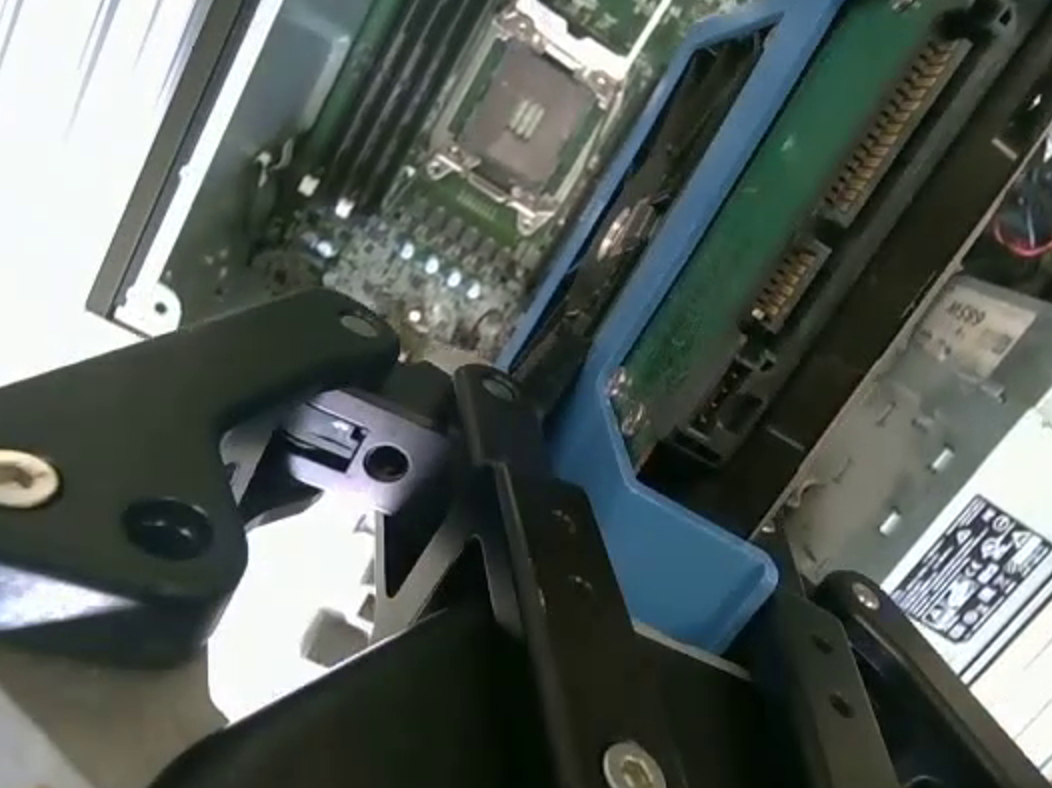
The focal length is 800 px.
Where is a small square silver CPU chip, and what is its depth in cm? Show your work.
Pixel: (523, 125)
Edges: (495, 183), (554, 65)
Span in pixels = √((554 - 495)² + (183 - 65)²) = 132 px
Actual span ≈ 6.8 cm
Depth = focal length × actual span / span in pixels = 800 × 6.8 / 132 = 41.2 cm
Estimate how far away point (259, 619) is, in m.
0.552
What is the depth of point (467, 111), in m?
0.422
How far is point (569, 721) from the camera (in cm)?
6.7
